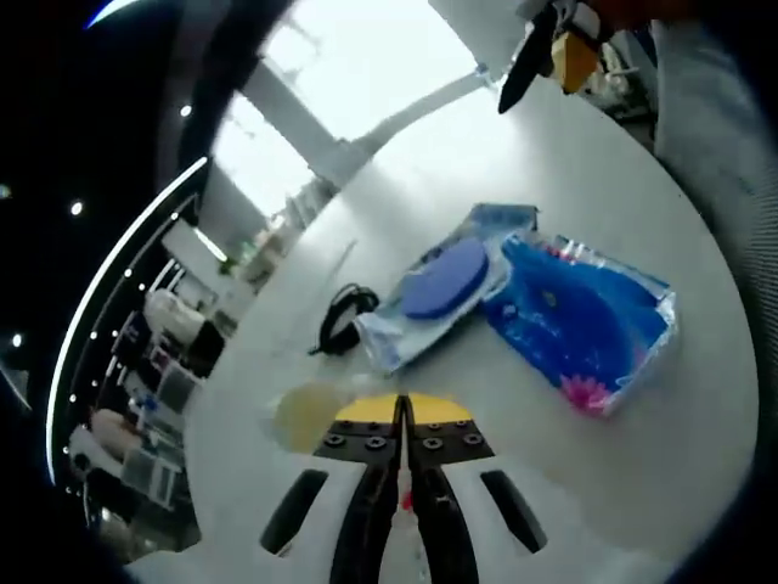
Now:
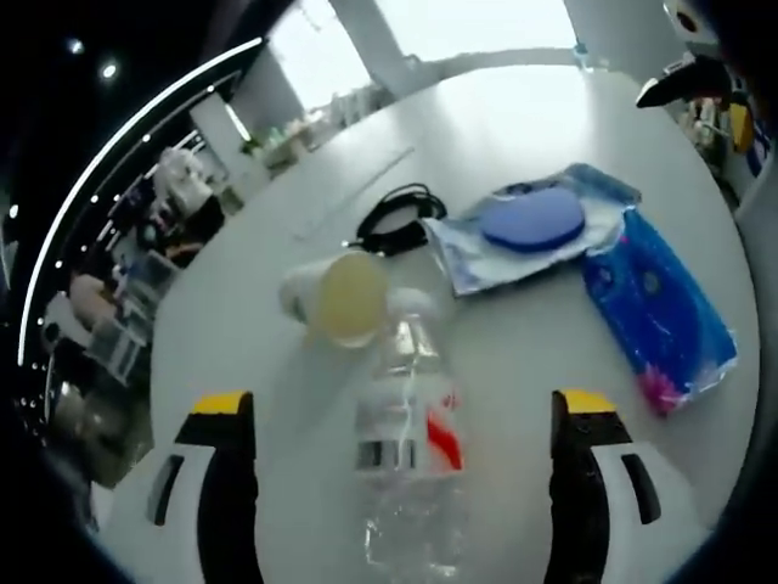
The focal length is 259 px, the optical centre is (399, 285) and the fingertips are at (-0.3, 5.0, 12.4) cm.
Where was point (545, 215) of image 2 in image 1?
[451, 274]
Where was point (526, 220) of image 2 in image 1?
[436, 285]
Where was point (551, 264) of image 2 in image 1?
[454, 322]
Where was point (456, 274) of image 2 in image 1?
[383, 358]
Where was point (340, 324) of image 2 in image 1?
[302, 438]
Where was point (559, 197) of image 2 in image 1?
[464, 248]
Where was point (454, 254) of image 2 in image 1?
[380, 341]
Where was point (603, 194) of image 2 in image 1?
[502, 225]
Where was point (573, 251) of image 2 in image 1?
[473, 300]
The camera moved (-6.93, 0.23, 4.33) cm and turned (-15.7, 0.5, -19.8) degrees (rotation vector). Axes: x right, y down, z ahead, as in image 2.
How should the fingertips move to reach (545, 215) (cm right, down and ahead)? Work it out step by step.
Match in image 1: (451, 274)
Lens distortion: too large to triangulate
Depth by eye ~ 19.9 cm
Right of the camera ~ 13.0 cm
Down from the camera ~ -6.2 cm
Offset = (right, down, depth) - fingertips = (13.0, -6.2, 19.9) - (-0.3, 5.0, 12.4) = (13.3, -11.2, 7.5) cm
Between the fingers? no
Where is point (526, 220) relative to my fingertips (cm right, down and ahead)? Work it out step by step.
Match in image 1: (436, 285)
Lens distortion: too large to triangulate
Depth by eye ~ 20.4 cm
Right of the camera ~ 11.2 cm
Down from the camera ~ -5.7 cm
Offset = (right, down, depth) - fingertips = (11.2, -5.7, 20.4) - (-0.3, 5.0, 12.4) = (11.5, -10.7, 8.0) cm
Between the fingers? no
